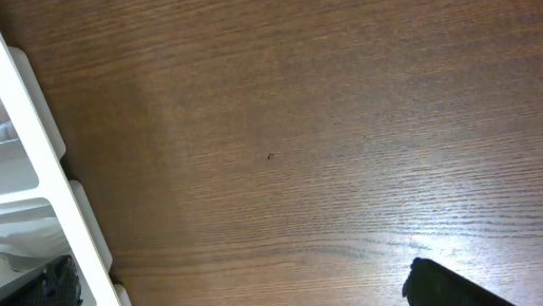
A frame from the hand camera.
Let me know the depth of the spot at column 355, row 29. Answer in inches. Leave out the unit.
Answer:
8.7
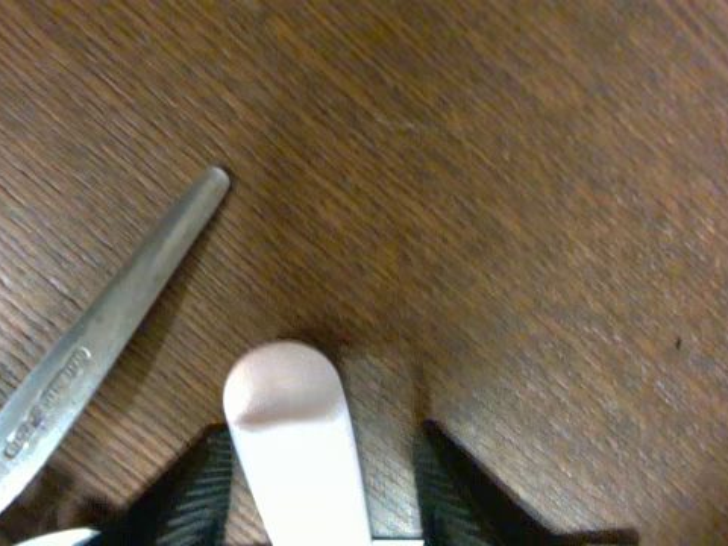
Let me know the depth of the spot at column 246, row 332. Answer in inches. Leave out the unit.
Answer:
3.7
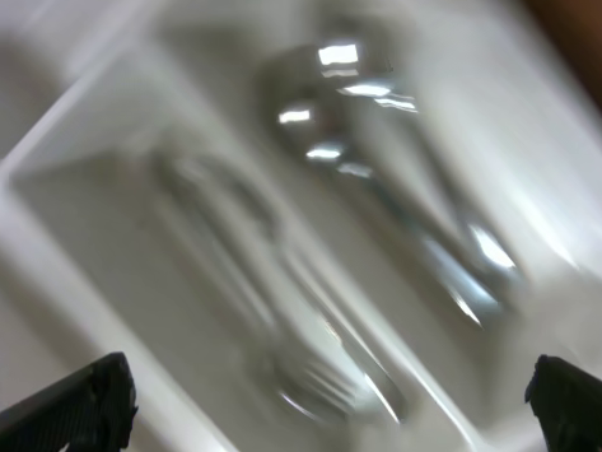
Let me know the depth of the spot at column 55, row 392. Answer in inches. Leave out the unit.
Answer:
3.0
